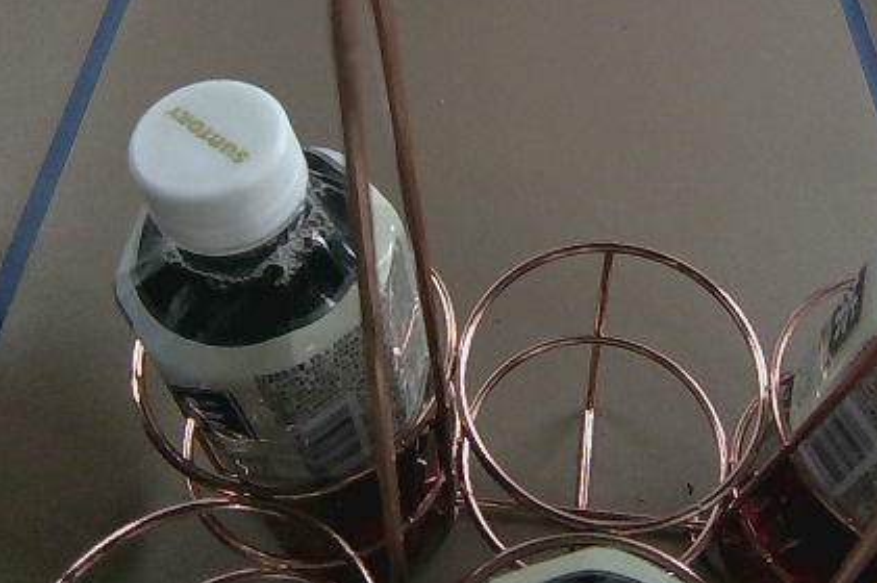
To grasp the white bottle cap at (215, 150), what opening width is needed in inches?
roughly 1.1 inches
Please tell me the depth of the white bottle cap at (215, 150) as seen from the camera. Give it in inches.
roughly 7.1 inches
